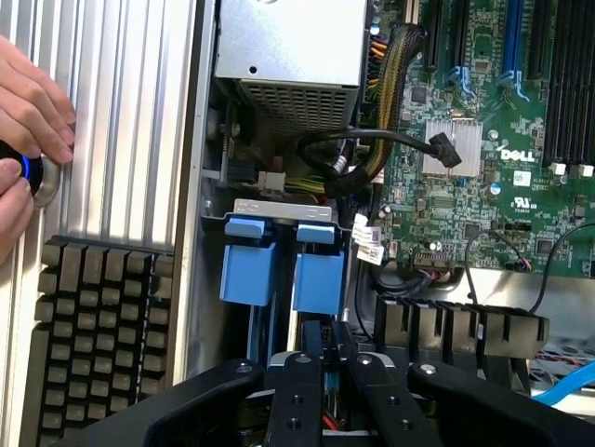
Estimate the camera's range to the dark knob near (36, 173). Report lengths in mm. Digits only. 314
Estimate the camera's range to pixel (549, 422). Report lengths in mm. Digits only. 79
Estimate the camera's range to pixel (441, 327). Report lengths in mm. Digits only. 219
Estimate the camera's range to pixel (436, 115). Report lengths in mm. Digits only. 290
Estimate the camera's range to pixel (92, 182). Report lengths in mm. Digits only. 333
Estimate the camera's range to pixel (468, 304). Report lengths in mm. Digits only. 242
